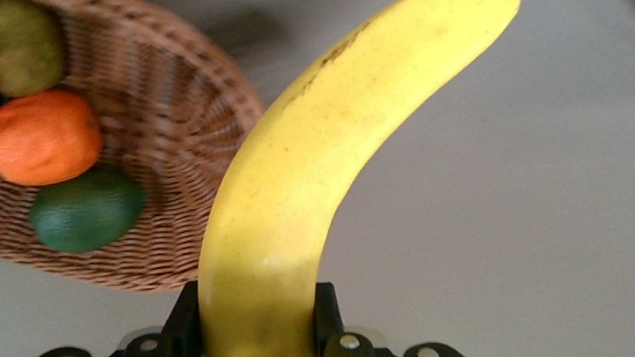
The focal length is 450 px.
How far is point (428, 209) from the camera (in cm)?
40.5
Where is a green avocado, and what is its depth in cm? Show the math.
Location: (82, 214)
Opposite edges: (76, 178), (103, 246)
Span in the image = √((103 - 76)² + (246 - 178)²) = 73 px
True span ≈ 5.8 cm
Depth = focal length × true span / span in the image = 450 × 5.8 / 73 = 35.8 cm
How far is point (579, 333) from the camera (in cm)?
46.7
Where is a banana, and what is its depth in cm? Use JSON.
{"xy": [292, 171], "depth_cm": 12.3}
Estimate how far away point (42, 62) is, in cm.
31.1
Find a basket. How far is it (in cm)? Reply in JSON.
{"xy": [177, 108], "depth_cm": 35.0}
